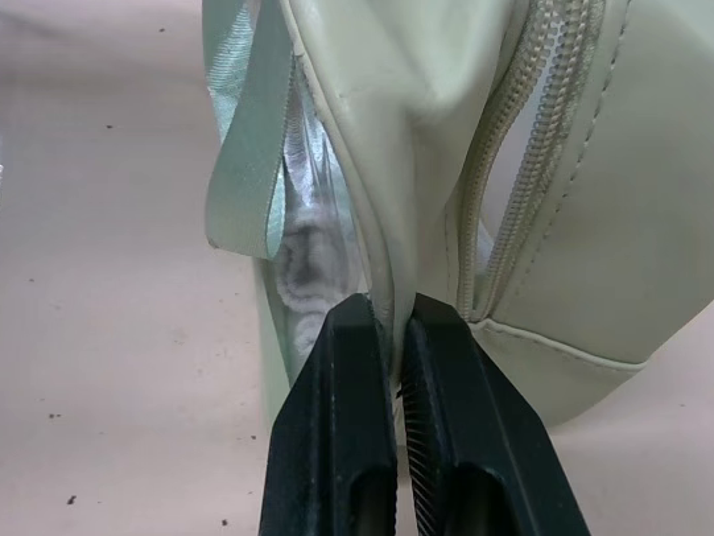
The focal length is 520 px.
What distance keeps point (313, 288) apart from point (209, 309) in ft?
0.18

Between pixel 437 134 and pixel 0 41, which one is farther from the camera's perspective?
pixel 0 41

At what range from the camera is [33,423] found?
0.18 metres

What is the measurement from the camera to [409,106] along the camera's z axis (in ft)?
0.25

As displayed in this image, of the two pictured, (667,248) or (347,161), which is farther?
(667,248)

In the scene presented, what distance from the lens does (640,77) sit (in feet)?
0.27

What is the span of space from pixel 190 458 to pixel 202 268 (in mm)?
81

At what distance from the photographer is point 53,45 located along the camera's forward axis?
0.31 m

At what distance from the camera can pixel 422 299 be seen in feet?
0.29

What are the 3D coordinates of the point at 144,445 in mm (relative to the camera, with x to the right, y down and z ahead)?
(-74, 62, 178)

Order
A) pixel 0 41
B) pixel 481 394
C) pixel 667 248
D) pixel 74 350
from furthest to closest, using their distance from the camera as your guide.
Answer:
pixel 0 41 → pixel 74 350 → pixel 667 248 → pixel 481 394

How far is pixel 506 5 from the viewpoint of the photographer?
0.259ft

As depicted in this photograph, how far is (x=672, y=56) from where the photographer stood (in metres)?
0.08

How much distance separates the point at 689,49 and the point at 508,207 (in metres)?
0.04

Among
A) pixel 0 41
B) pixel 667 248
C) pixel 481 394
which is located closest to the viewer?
pixel 481 394

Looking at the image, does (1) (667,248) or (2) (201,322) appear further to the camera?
(2) (201,322)

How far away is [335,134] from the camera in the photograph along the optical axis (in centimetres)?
7.4

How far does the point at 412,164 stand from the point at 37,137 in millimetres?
256

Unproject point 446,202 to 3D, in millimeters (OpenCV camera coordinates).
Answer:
(16, -11, 92)

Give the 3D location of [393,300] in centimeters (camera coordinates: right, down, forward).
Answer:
(0.6, 0.5, 8.2)

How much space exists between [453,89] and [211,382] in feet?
0.50

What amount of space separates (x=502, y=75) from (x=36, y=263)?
0.21 m

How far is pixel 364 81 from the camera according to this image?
7.4cm
